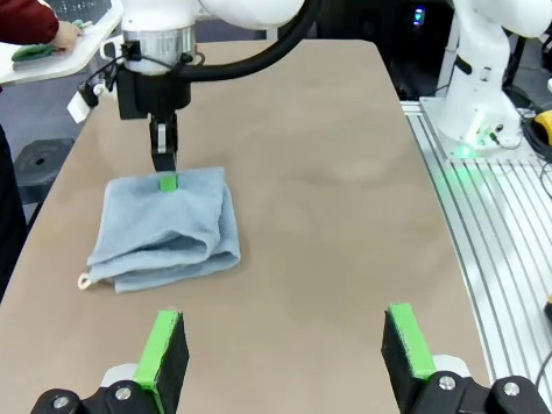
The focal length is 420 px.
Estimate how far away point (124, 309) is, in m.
0.468
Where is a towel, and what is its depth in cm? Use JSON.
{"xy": [161, 238], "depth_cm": 50.6}
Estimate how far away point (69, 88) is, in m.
2.587
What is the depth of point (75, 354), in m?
0.425
